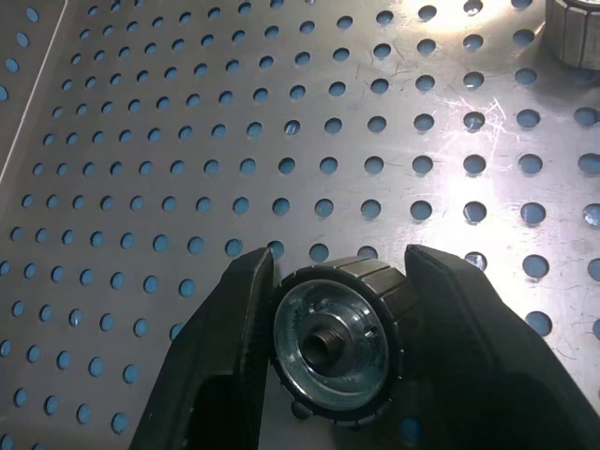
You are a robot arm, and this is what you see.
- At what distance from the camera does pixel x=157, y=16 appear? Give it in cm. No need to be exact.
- Approx. 17 cm.
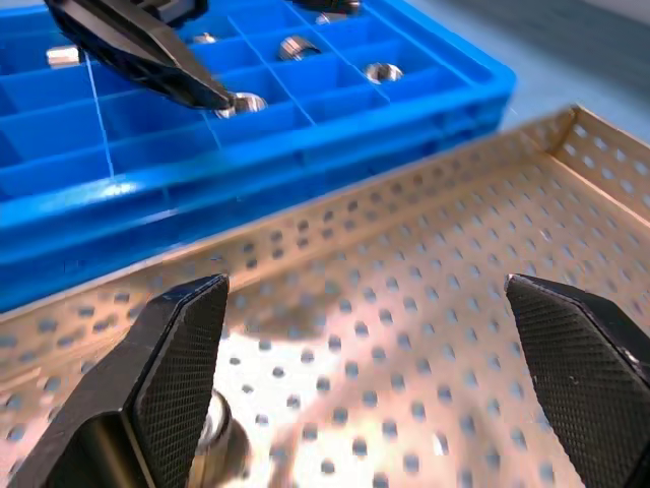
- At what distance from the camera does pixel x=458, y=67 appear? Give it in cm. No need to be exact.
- Approx. 26 cm.
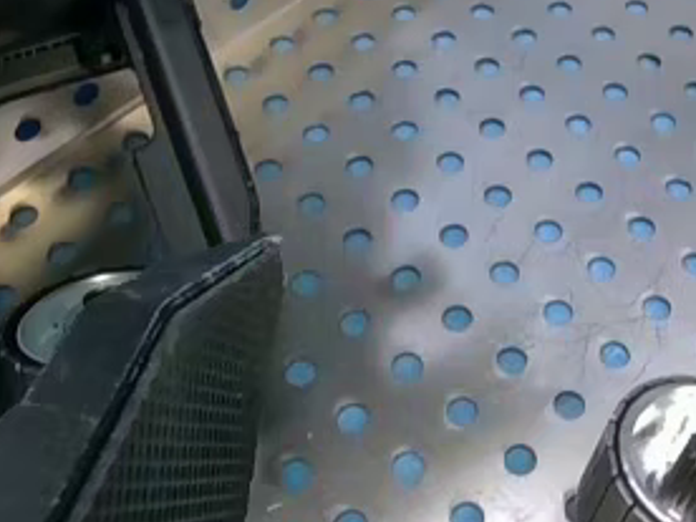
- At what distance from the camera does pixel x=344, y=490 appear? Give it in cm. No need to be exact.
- Approx. 19 cm.
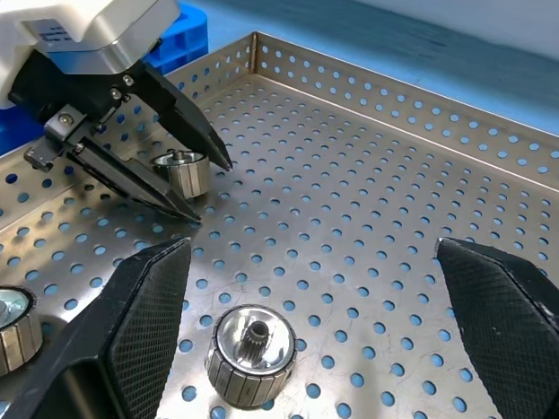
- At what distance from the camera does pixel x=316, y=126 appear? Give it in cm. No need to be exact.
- Approx. 30 cm.
